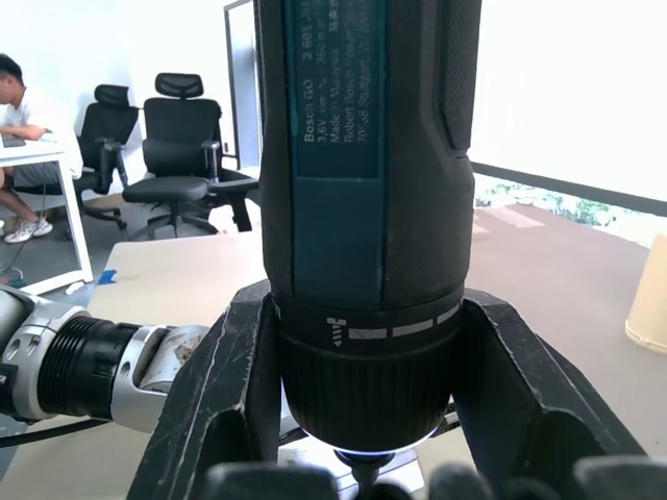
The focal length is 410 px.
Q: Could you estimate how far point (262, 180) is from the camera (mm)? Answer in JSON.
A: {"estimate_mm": 68}
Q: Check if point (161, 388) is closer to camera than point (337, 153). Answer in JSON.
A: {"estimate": false}
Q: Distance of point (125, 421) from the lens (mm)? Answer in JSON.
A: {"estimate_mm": 222}
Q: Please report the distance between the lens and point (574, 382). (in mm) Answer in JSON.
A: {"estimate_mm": 61}
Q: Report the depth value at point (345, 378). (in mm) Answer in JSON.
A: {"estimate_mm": 72}
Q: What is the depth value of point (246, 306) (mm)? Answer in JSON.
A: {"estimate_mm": 76}
